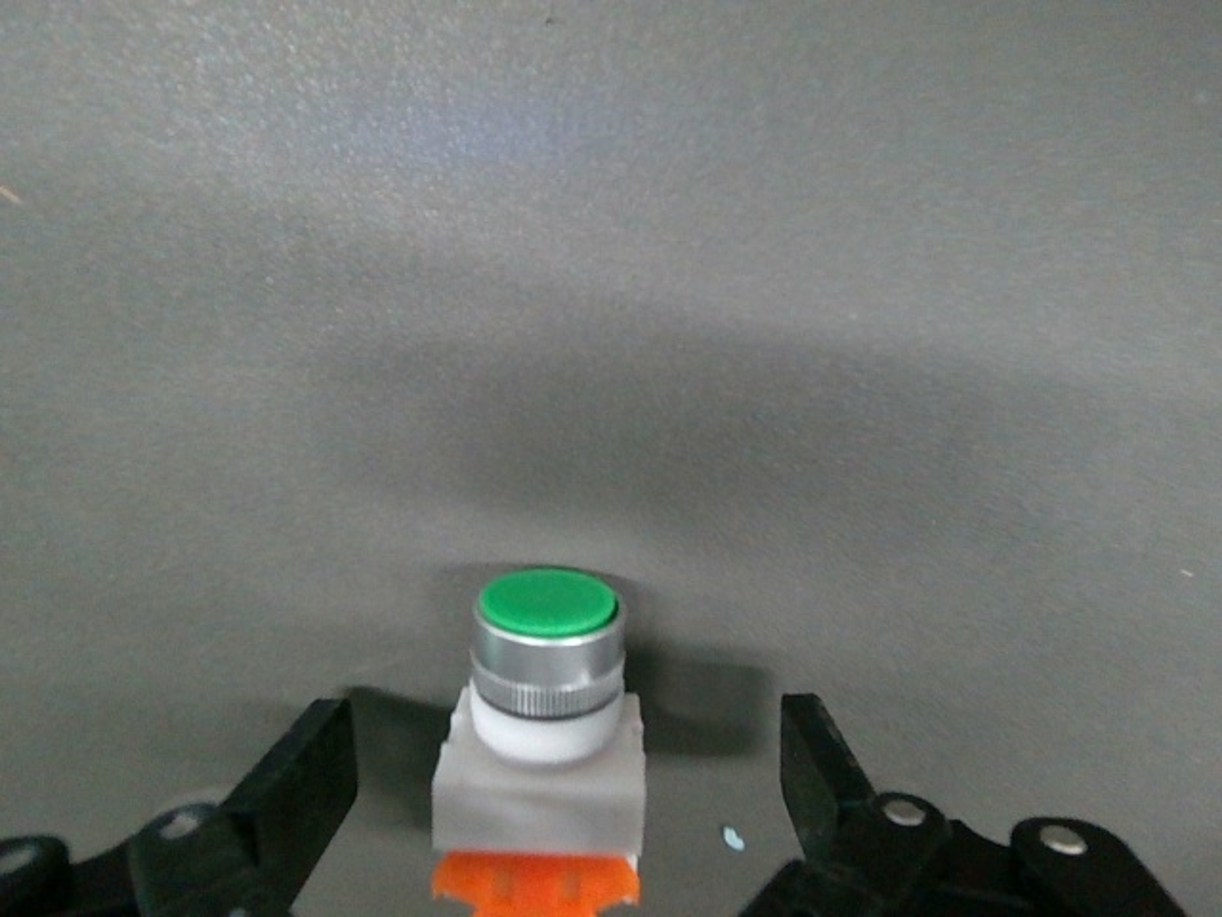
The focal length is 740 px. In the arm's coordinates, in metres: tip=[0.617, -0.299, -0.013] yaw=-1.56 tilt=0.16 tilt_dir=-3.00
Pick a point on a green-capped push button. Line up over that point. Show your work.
Green-capped push button: at (543, 736)
Spot straight below the gripper: (570, 746)
Gap right in the image ≈ -0.002 m
Gap up in the image ≈ 0.026 m
Image right, in the arm's axes = (cos(yaw), sin(yaw)) = (cos(-1.56), sin(-1.56)) = (0.011, -1.000)
Image up, in the arm's axes = (-sin(yaw), cos(yaw)) = (1.000, 0.011)
Move = gap right × image right + gap up × image up = -0.002 × (0.011, -1.000) + 0.026 × (1.000, 0.011) = (0.026, 0.002) m
Target = tip + move = (0.617, -0.299) + (0.026, 0.002) = (0.643, -0.297) m
Distance to move = √(0.026² + 0.002²) = 0.026 m
Lined up before moving (within 0.02 m)? 0.026 ≥ 0.02, so no
